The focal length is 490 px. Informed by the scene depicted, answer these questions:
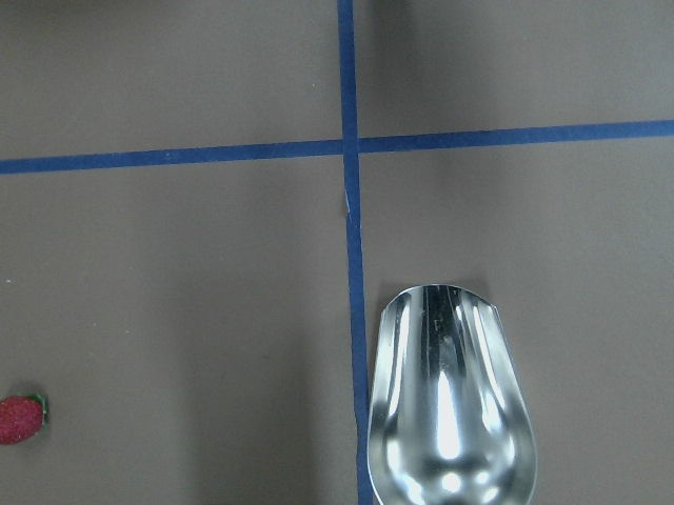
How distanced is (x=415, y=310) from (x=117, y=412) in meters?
0.215

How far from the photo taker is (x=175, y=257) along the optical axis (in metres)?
0.331

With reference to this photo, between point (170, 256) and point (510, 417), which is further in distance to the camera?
point (170, 256)

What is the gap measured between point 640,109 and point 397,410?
0.814ft

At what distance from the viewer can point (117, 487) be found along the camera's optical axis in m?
0.335

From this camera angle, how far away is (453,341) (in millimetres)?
307

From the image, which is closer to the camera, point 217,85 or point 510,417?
point 510,417

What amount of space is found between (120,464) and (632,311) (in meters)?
0.357

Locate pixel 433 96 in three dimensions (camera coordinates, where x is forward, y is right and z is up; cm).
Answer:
(31.9, 6.2, 10.1)

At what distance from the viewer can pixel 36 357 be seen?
33.7cm

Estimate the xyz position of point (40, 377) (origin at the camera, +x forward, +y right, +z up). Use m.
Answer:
(0.337, -0.207, -0.088)

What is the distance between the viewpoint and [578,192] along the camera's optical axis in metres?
0.315

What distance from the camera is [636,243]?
31.3 cm

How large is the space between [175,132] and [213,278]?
0.102 m

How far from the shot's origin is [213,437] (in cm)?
33.1

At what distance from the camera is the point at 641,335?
314mm

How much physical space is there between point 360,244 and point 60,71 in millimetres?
238

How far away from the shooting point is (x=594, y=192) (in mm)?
314

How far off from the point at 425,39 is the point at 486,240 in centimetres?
13.7

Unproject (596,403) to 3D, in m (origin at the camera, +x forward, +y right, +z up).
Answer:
(0.316, 0.168, -0.099)
